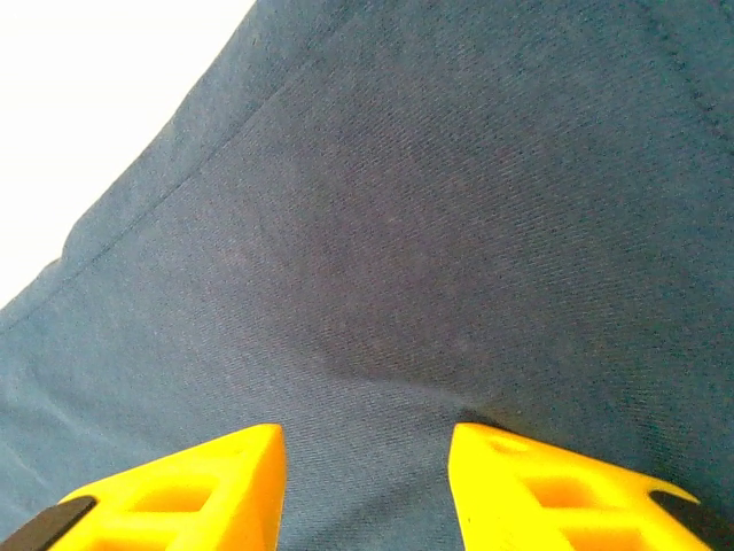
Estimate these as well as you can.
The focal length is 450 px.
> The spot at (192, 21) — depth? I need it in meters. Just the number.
0.114
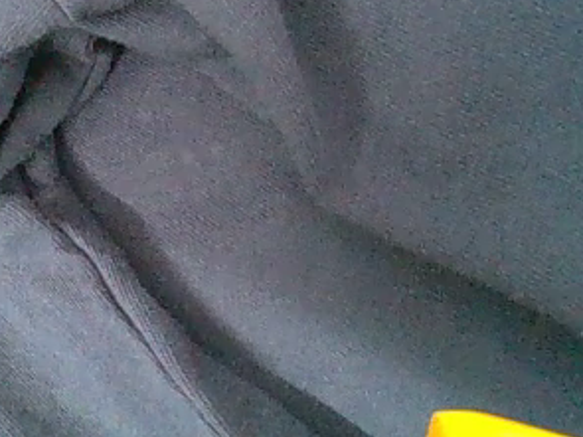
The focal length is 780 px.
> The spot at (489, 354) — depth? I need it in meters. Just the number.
0.120
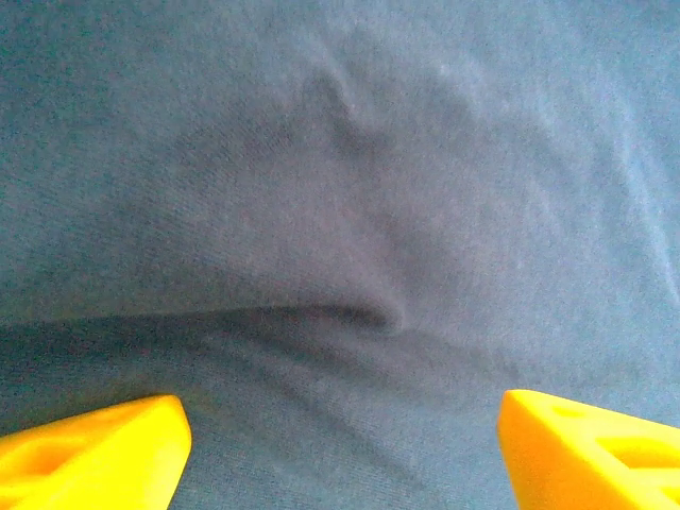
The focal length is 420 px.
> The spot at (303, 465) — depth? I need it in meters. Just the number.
0.106
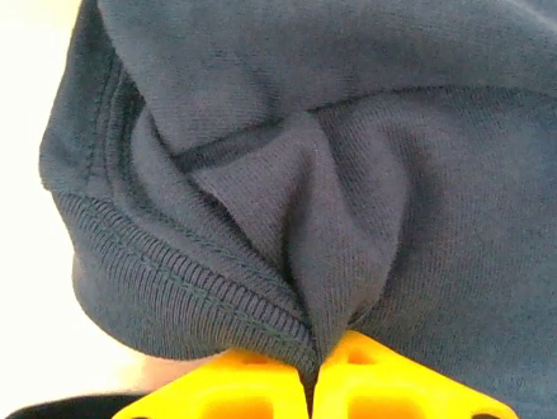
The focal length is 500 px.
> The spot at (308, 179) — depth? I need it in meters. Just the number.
0.089
